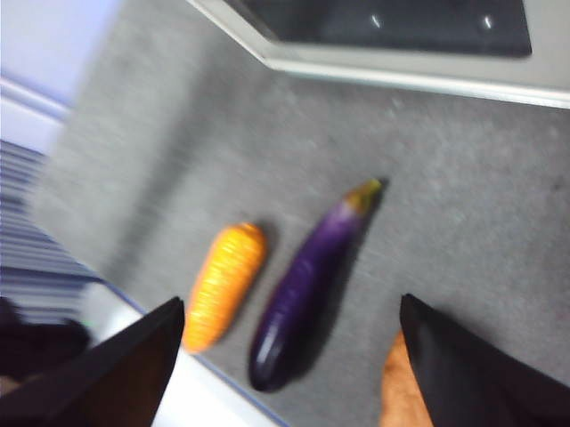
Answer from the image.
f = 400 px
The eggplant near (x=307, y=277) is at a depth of 32.5 centimetres.
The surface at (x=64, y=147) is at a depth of 69.0 centimetres.
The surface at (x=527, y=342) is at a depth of 26.7 centimetres.
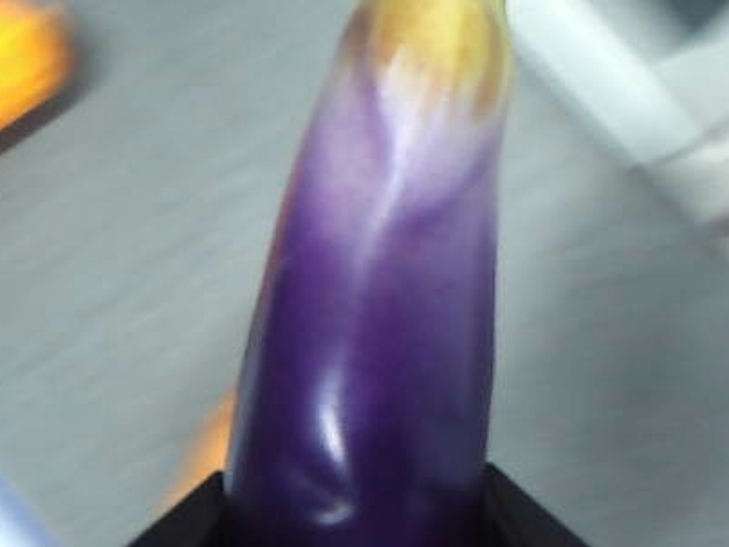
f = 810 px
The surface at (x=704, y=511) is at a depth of 37.1 centimetres.
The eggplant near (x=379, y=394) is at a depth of 8.7 centimetres.
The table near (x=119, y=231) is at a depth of 36.1 centimetres.
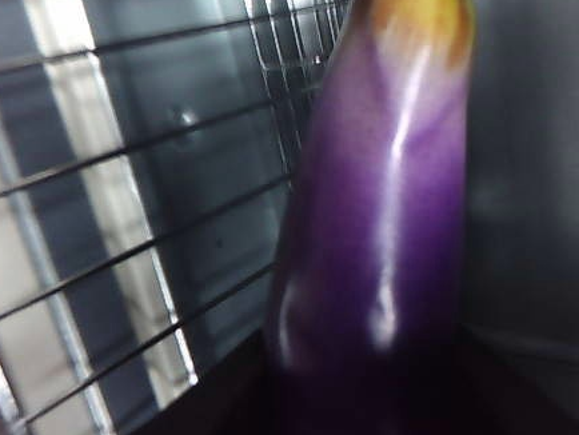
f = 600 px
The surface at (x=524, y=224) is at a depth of 28.5 centimetres.
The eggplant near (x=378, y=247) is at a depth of 9.0 centimetres.
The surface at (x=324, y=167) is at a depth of 9.4 centimetres.
